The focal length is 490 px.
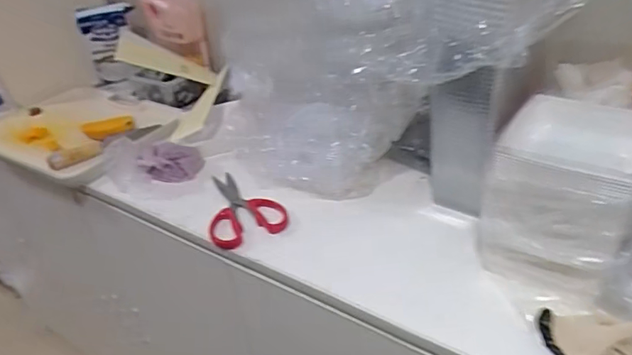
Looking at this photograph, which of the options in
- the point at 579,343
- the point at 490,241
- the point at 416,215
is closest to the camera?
the point at 579,343

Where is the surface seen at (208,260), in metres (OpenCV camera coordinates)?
(-0.208, 0.162, 0.970)

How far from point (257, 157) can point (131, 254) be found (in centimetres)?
42.7

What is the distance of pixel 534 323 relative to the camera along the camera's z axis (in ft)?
1.656

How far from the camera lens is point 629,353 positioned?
0.431 meters

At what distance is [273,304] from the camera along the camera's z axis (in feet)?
3.228

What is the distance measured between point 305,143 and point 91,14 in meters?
0.779

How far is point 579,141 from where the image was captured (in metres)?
0.547

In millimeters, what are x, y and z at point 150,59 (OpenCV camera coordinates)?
(-367, -261, 1130)

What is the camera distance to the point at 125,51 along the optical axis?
45.29 inches

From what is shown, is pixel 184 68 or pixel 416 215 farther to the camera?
pixel 184 68

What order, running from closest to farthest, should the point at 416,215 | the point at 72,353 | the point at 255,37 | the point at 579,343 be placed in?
the point at 579,343 < the point at 416,215 < the point at 255,37 < the point at 72,353

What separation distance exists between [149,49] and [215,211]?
0.542 m

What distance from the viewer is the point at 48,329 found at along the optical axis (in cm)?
187.6

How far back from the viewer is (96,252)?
1.081m

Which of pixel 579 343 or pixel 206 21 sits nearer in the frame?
pixel 579 343

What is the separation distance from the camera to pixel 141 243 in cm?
101.4

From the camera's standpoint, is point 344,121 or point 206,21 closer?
point 344,121

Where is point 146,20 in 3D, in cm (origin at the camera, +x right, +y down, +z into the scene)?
(-39.7, -36.8, 120.0)

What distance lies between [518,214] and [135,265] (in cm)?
80.4

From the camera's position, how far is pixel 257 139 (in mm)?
821

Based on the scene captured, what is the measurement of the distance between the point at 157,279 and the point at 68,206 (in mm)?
246

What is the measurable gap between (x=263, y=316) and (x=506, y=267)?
22.81 inches
